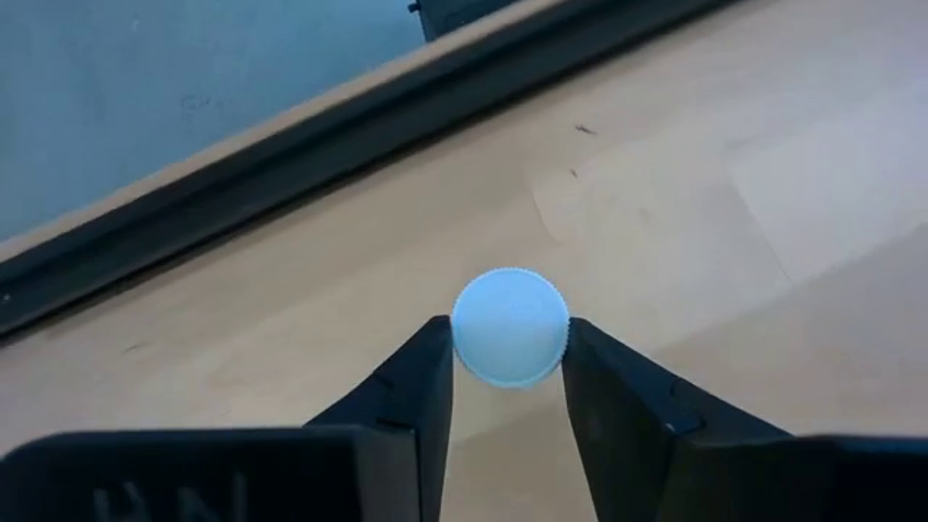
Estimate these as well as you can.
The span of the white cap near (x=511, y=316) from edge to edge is 2.5 cm.
